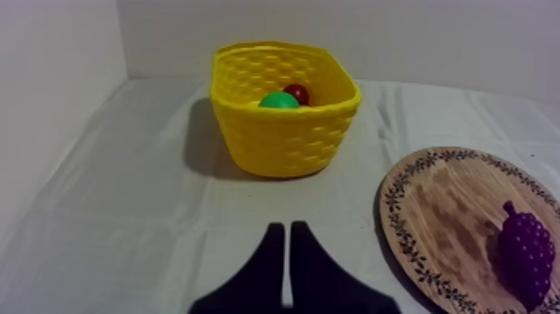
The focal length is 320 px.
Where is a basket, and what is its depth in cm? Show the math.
Pixel: (283, 138)
Endpoints: (212, 101), (352, 119)
Apparent span = √((352 - 212)² + (119 - 101)²) = 141 px
Actual span ≈ 17.2 cm
Distance from the camera = focal length × actual span / apparent span = 320 × 17.2 / 141 = 39.0 cm
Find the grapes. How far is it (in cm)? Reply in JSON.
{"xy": [525, 255], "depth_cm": 27.7}
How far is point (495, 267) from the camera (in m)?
0.304
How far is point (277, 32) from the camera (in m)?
0.636
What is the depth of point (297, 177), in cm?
44.1
